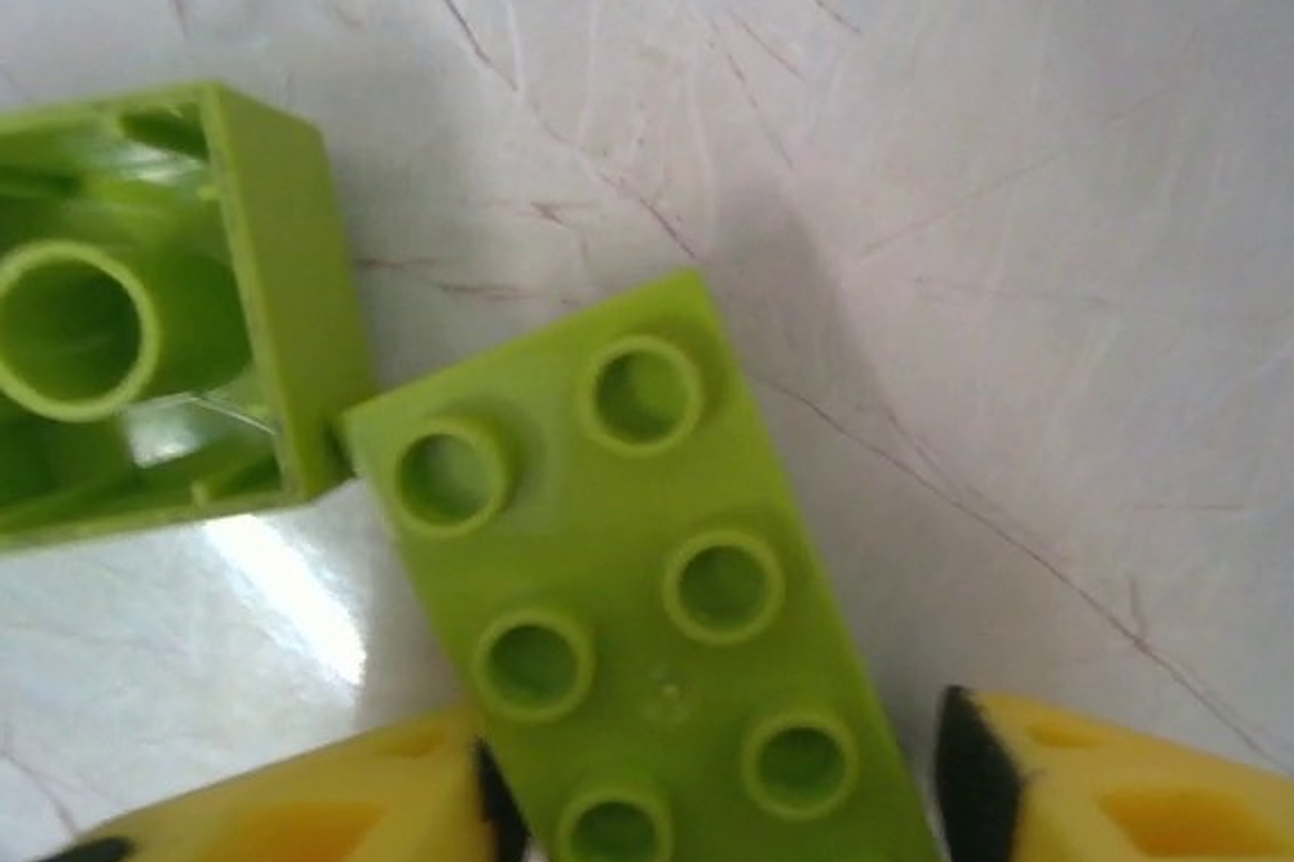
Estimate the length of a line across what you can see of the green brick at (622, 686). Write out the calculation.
Physical size ≈ 3.0 cm
Opposite edges: (489, 742), (833, 599)
Size in pixels = √((833 − 489)² + (742 − 599)²) = 373 px
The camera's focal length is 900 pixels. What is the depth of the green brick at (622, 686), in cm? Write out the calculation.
Distance = focal length × physical size ÷ size in pixels = 900 × 3.0 ÷ 373 = 7.2 cm
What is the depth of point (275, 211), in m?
0.070
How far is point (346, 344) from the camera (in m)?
0.080
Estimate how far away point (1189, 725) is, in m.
0.097
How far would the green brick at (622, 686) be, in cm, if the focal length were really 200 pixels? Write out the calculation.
Distance = focal length × physical size ÷ size in pixels = 200 × 3.0 ÷ 373 = 1.6 cm
